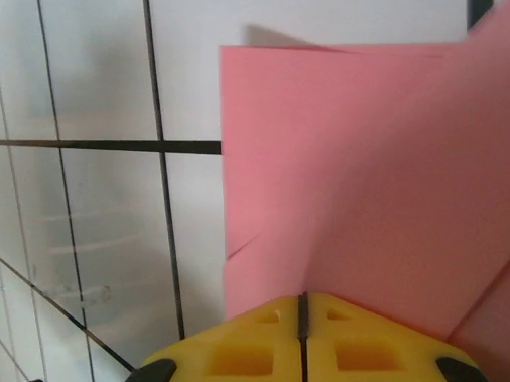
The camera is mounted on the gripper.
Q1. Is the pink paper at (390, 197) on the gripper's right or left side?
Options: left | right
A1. right

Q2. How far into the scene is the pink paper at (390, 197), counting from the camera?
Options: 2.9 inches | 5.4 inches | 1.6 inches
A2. 2.9 inches

